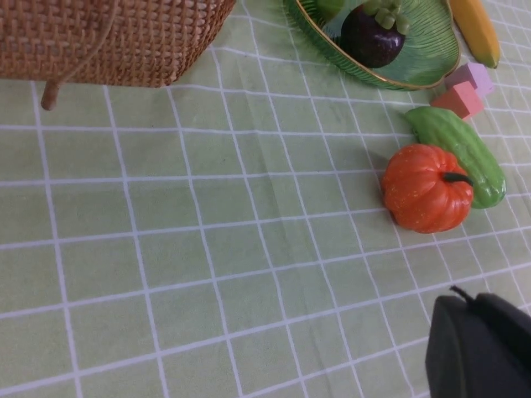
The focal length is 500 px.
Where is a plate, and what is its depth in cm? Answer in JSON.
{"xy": [426, 61], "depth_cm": 57.0}
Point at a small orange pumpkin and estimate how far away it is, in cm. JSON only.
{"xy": [426, 184], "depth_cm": 42.6}
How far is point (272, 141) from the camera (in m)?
0.414
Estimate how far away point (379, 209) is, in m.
0.448
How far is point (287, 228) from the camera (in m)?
0.387
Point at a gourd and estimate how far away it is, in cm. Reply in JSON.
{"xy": [441, 130], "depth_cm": 49.3}
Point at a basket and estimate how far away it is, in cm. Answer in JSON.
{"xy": [99, 42], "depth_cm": 30.4}
